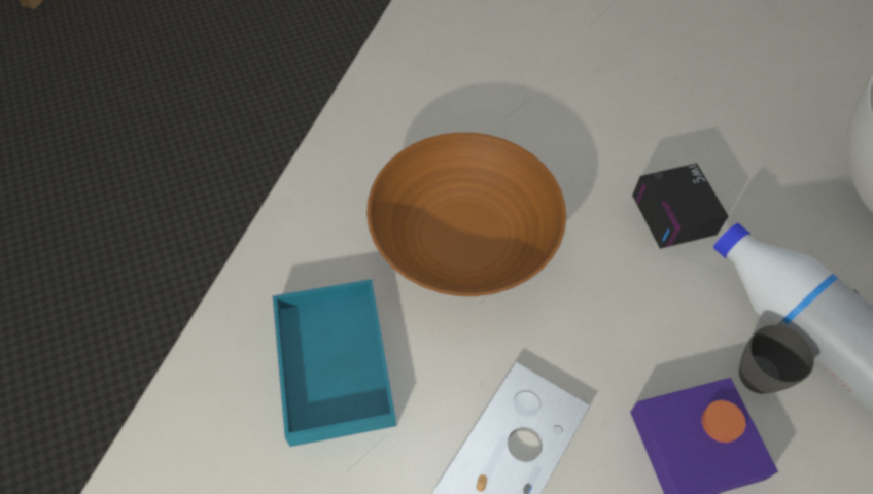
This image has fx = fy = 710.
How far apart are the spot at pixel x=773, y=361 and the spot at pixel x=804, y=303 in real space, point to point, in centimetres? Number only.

6

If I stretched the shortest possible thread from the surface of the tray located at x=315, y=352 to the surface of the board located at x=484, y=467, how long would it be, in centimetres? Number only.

5

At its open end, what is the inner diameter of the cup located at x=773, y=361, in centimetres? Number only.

5

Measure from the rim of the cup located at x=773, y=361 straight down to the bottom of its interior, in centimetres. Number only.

4

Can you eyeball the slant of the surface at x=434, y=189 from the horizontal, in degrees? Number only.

34

